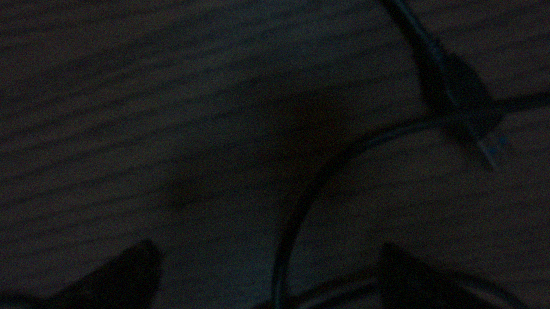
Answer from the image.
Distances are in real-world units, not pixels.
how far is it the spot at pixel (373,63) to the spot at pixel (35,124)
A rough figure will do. roughly 5 in
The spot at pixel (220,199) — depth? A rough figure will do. That's 4 in.
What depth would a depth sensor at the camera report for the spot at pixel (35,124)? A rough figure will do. 4 in or so.
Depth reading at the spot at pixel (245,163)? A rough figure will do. I'd estimate 4 in.
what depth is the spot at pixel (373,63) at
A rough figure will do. I'd estimate 4 in.
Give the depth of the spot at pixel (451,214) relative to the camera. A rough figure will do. Depth: 4 in.
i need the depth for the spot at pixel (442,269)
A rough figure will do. Depth: 5 in.
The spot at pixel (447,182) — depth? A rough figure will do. Depth: 4 in.
